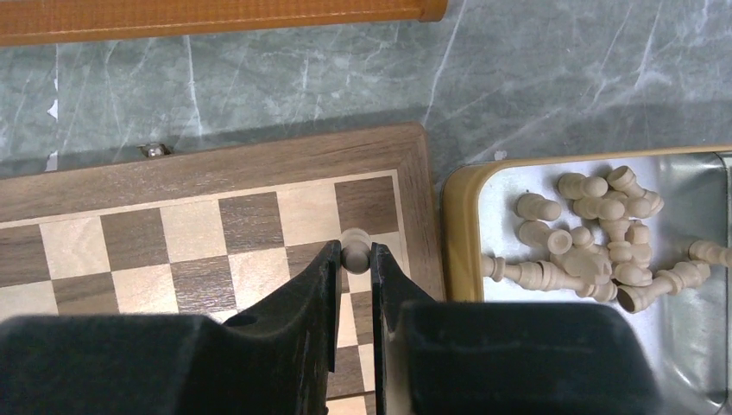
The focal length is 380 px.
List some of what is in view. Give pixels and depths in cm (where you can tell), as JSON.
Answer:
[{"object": "single cream pawn", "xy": [354, 241], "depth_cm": 16.1}, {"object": "metal floor", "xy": [509, 298]}]

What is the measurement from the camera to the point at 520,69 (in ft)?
0.74

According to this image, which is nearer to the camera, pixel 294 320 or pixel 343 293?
pixel 294 320

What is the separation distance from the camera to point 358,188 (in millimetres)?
200

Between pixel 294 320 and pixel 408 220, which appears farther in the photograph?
pixel 408 220

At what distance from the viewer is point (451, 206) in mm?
203

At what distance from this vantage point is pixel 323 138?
19.7cm

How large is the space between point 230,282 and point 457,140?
15.3 centimetres

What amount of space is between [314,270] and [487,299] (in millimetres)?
152

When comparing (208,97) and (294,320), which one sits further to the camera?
(208,97)

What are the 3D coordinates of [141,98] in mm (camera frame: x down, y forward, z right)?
(-61, 213, -132)

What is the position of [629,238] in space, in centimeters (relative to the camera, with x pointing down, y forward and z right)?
(1.9, 22.1, 15.3)

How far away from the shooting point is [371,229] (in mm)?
202

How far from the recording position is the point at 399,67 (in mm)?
220

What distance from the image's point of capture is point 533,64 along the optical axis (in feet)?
0.74

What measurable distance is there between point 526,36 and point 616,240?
5.17 inches

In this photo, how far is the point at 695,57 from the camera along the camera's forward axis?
0.23 m

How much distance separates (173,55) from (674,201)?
0.32 meters
